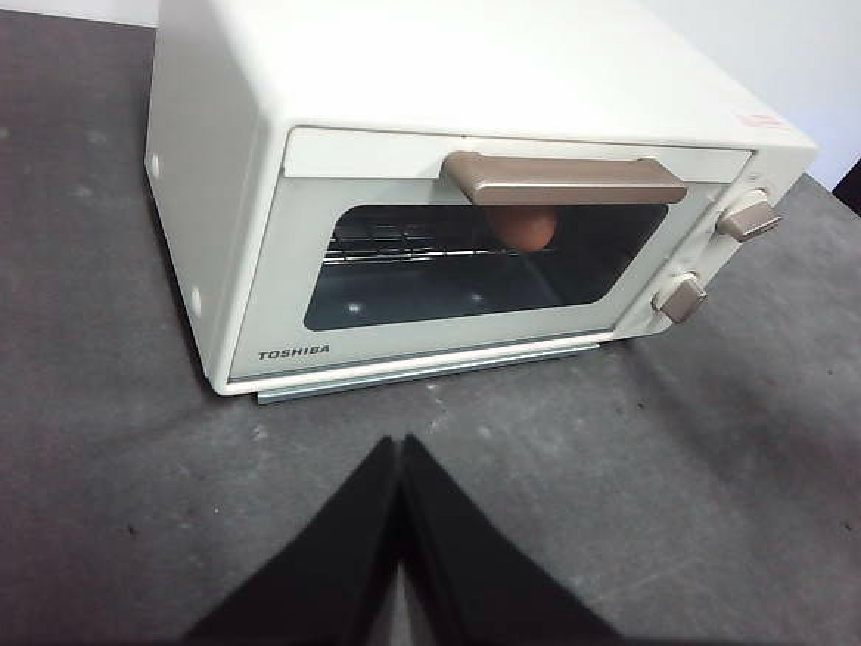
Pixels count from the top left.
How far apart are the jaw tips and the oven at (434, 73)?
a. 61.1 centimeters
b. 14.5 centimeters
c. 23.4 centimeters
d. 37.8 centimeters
c
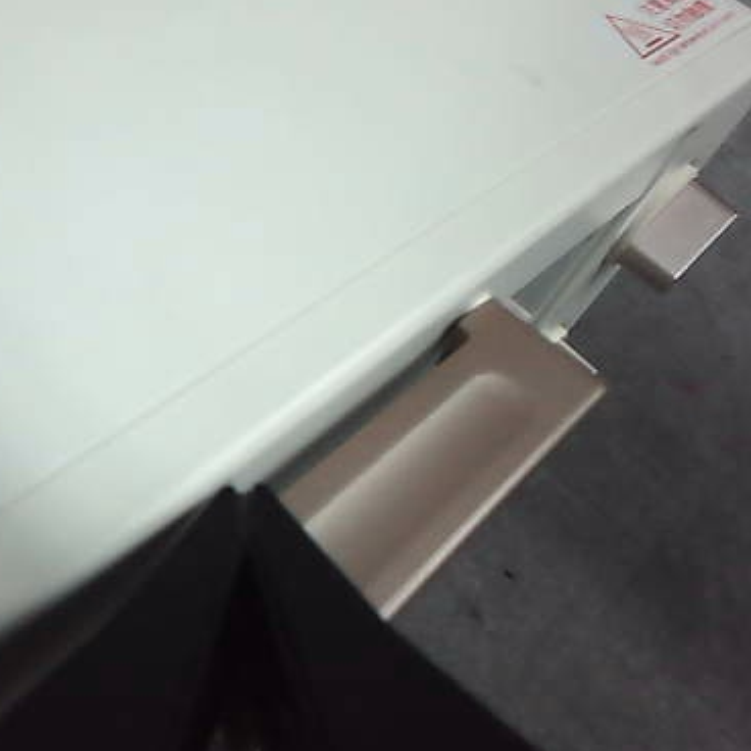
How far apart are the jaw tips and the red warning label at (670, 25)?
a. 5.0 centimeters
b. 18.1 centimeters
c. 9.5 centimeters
b
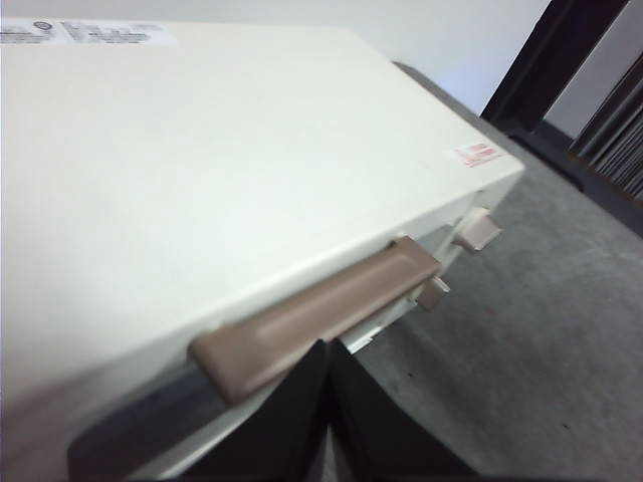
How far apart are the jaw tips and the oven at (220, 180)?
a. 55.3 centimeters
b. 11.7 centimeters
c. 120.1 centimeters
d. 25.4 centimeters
b
